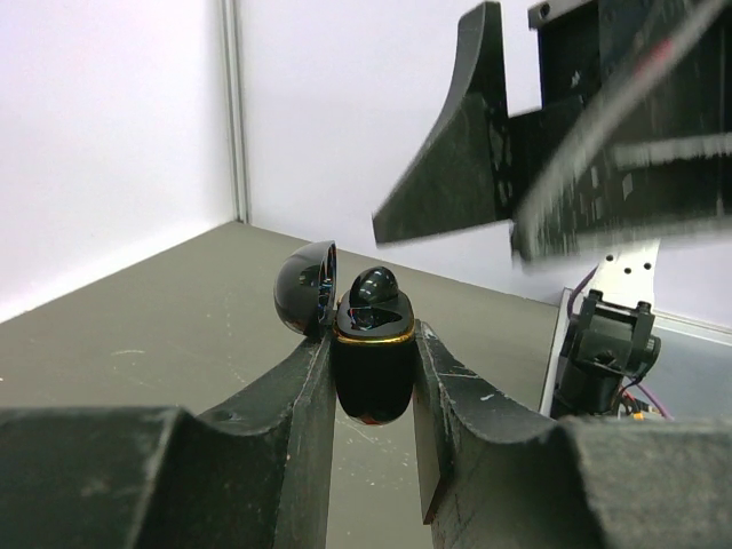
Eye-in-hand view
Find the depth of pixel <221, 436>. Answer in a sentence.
The camera sees pixel <221, 436> at a depth of 1.6 inches.
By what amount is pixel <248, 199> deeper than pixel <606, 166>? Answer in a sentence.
Measured from the camera, pixel <248, 199> sits behind pixel <606, 166> by 36.9 inches.
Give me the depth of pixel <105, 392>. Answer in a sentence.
The distance from the camera to pixel <105, 392> is 20.3 inches.
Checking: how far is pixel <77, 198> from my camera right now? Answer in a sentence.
The scene depth at pixel <77, 198> is 27.8 inches.
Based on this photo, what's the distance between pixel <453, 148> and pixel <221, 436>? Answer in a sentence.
Pixel <453, 148> and pixel <221, 436> sit about 6.8 inches from each other.
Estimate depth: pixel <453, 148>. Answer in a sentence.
In camera coordinates, pixel <453, 148> has a depth of 7.6 inches.
